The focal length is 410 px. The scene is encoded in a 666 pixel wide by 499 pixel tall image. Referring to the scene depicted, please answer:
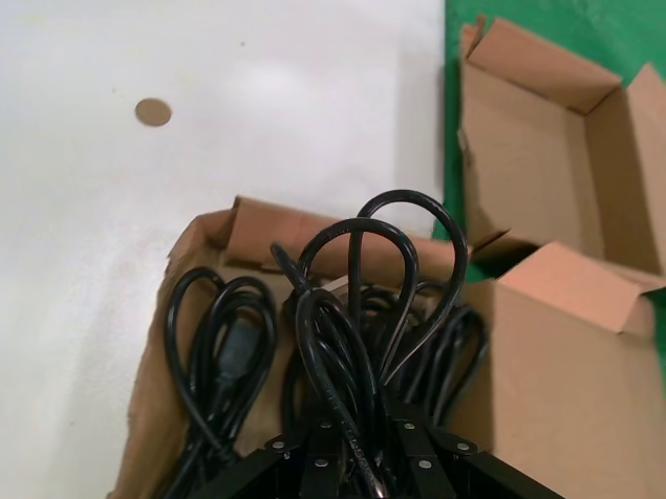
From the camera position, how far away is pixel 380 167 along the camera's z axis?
1.232ft

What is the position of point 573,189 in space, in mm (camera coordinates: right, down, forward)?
(262, -66, 443)

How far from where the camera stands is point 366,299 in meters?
0.31

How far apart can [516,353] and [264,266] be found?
0.648 feet

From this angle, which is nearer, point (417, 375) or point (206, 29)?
point (417, 375)

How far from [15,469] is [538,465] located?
12.92 inches

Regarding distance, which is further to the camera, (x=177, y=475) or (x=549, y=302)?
(x=549, y=302)

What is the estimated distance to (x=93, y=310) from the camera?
262mm

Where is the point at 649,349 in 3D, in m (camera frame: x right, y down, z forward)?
(0.308, 0.097, 0.393)

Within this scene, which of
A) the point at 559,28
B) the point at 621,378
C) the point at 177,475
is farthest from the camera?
the point at 559,28

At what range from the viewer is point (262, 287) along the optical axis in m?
0.28

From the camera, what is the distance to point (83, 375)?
247 millimetres

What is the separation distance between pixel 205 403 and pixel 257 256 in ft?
0.33

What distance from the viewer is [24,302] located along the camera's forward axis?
0.25 m

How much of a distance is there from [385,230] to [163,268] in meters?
0.18

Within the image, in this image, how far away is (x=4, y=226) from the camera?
0.26 metres

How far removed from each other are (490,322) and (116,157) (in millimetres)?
301

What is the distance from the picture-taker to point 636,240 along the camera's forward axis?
398mm

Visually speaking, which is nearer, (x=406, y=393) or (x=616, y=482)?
(x=406, y=393)

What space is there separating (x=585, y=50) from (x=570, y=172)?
0.22 metres

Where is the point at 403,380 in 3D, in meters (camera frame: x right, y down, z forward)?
(0.046, 0.085, 0.267)

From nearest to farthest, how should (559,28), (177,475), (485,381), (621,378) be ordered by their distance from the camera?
(177,475), (485,381), (621,378), (559,28)

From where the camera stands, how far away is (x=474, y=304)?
1.033ft
